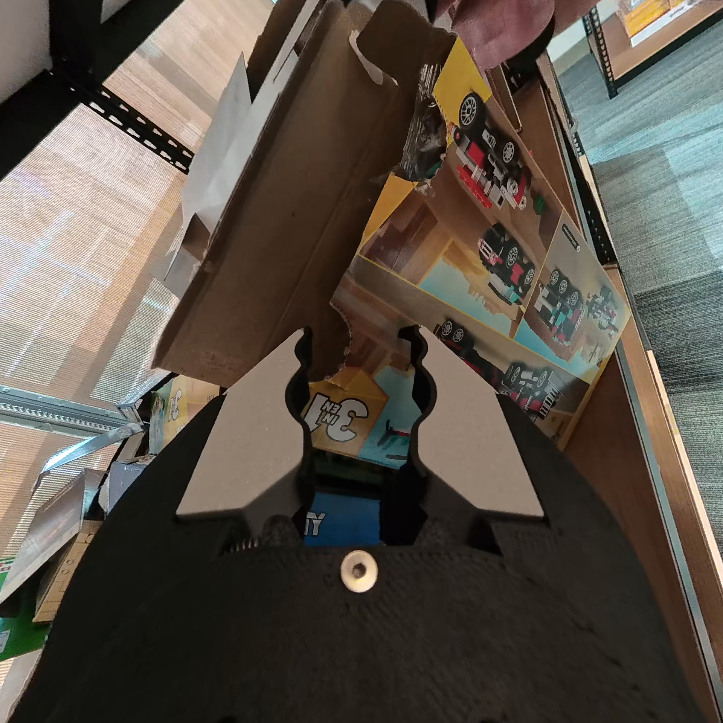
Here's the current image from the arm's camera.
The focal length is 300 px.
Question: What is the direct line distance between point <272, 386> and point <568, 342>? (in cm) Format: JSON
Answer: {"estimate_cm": 23}

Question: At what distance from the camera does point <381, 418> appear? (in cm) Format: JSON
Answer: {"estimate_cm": 16}

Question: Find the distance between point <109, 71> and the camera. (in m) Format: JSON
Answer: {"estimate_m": 0.61}

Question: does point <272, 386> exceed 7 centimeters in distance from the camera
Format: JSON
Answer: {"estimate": true}

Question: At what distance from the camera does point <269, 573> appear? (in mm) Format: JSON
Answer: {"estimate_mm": 49}

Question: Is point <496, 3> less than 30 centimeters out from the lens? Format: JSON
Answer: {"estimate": true}

